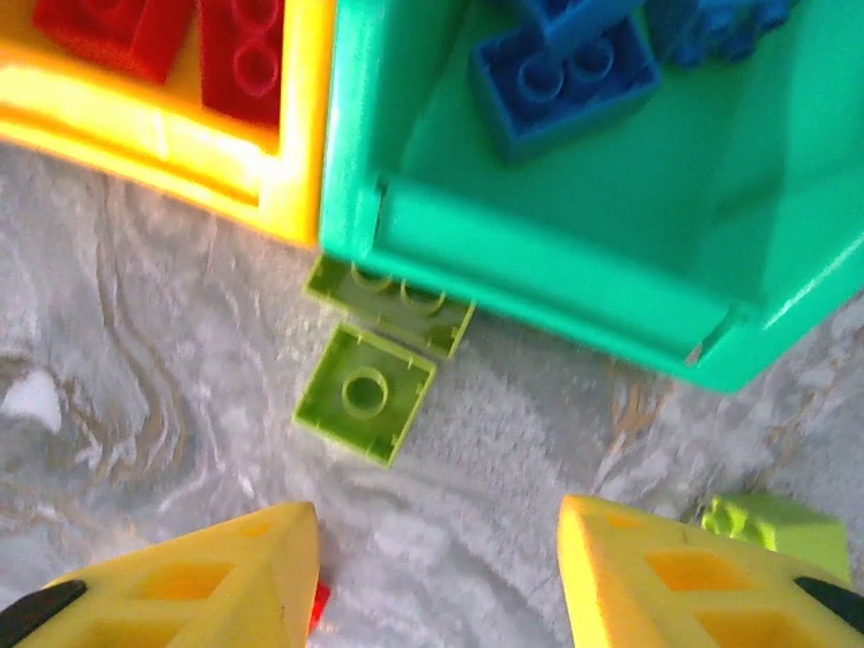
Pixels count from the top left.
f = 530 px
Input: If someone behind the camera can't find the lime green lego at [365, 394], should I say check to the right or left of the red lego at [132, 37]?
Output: right
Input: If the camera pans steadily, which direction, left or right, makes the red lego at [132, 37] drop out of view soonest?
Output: right
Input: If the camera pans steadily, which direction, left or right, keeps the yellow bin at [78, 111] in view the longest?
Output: left
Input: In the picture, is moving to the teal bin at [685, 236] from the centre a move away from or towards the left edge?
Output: away from
